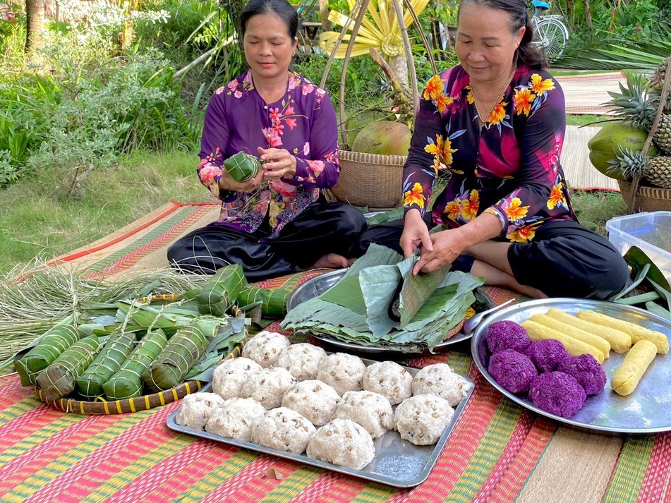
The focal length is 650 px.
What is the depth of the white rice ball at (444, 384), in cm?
194.7
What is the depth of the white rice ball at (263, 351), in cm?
214.8
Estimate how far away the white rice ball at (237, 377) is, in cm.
199.1
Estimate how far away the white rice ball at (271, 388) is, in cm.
194.4
